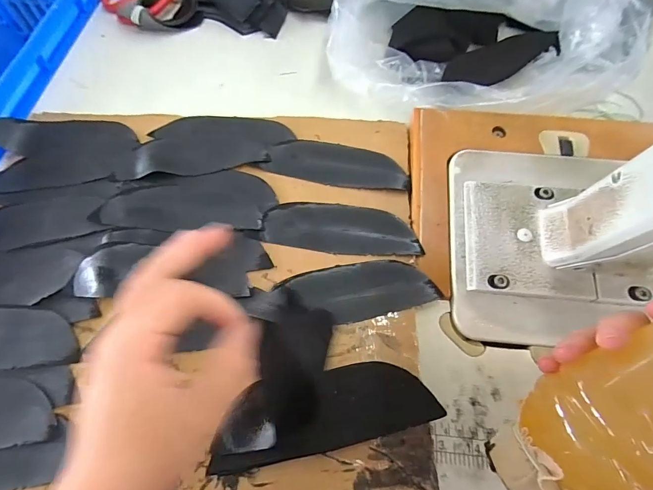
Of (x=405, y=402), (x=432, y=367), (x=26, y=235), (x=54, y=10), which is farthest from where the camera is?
(x=54, y=10)

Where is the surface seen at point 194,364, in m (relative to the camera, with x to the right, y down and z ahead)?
(-0.063, 0.057, 0.174)

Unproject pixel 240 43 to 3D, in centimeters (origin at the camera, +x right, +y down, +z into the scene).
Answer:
(-10.8, -25.3, 46.7)

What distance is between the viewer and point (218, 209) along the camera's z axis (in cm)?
33.6

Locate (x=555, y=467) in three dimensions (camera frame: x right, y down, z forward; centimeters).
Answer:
(11.6, 11.4, 18.8)

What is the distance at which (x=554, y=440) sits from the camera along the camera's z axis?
7.40 inches

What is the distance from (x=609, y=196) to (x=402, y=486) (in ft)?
0.793

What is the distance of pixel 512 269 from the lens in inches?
12.09

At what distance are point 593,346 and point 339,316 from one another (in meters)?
0.165

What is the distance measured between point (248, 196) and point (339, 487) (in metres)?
0.243

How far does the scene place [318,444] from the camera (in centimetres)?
23.1

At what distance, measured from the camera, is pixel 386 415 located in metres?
0.252

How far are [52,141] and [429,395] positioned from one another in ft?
1.387

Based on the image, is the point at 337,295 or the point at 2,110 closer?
the point at 337,295

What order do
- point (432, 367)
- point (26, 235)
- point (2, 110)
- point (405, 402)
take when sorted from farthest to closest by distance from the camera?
point (2, 110)
point (26, 235)
point (432, 367)
point (405, 402)

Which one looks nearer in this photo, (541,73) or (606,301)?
(606,301)

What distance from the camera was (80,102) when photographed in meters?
0.422

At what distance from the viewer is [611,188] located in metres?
0.255

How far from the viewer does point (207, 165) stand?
36.0 centimetres

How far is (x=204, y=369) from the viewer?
0.574ft

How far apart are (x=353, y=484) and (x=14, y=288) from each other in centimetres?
30.2

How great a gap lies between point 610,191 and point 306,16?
16.18 inches

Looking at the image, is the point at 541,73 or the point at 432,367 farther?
the point at 541,73
